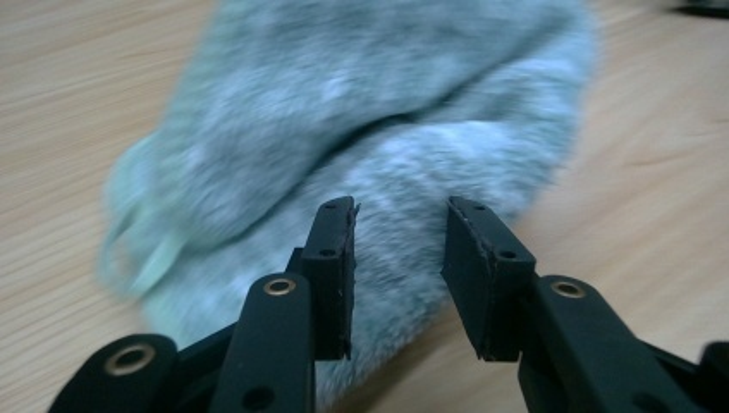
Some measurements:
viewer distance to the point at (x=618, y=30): 7.9 inches
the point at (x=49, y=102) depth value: 7.9 inches
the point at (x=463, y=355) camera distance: 4.2 inches
